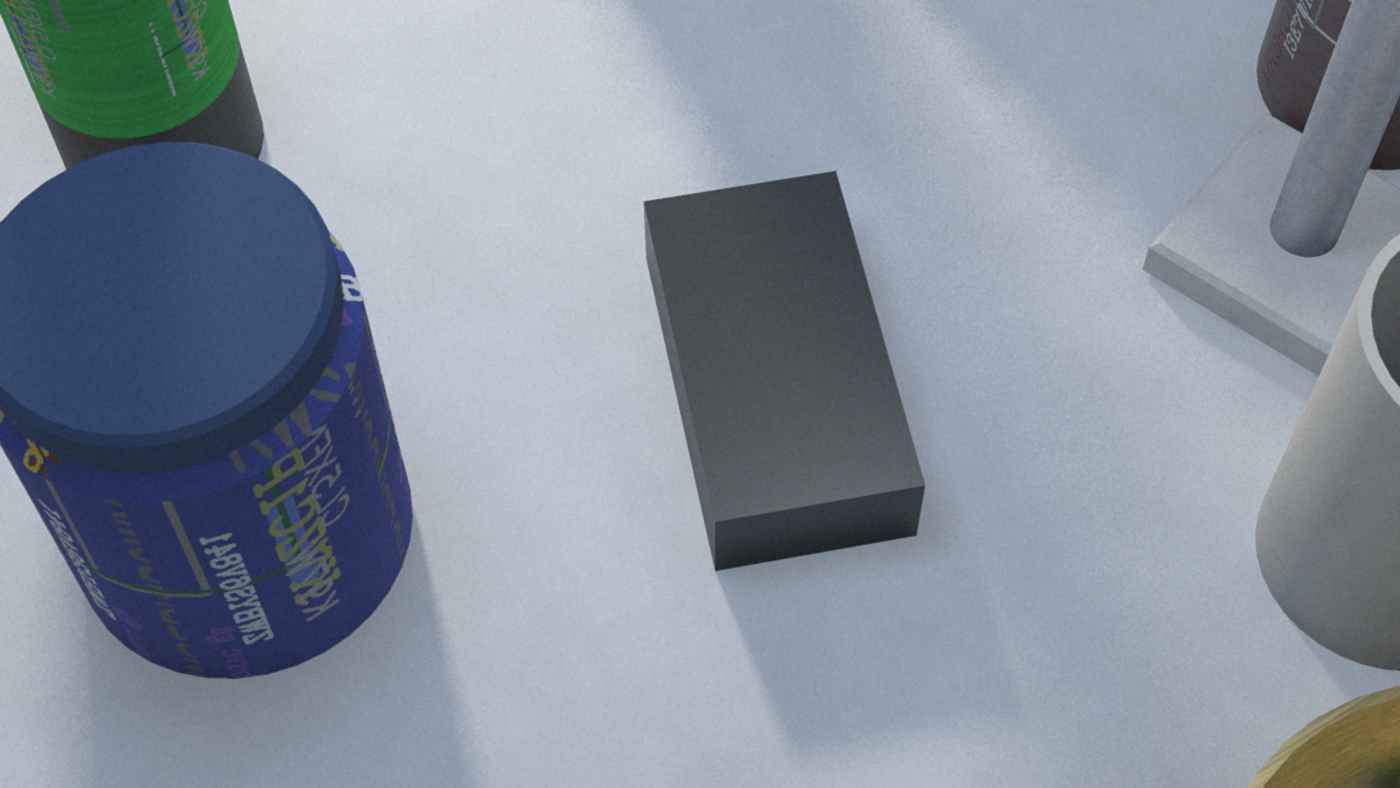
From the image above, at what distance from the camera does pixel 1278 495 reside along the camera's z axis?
55.4cm

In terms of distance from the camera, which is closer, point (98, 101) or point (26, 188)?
point (98, 101)

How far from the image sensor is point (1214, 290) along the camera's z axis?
1.989ft

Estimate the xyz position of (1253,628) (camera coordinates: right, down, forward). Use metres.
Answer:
(0.146, 0.062, 0.564)

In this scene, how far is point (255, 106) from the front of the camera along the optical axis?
2.098 ft

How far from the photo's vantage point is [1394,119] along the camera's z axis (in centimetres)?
61.5

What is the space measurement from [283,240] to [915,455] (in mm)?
176

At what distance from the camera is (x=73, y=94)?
1.924 ft

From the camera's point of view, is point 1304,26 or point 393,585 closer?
point 393,585

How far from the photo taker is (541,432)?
23.49 inches

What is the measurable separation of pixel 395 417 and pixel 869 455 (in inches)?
5.34

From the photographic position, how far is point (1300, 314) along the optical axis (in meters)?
0.598

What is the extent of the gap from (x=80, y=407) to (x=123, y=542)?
0.139 feet

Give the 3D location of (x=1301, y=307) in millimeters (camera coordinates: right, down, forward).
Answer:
(168, -24, 599)

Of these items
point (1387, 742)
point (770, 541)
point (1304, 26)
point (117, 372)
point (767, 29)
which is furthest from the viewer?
point (767, 29)

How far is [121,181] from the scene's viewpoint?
0.492m

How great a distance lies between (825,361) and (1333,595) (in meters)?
0.144
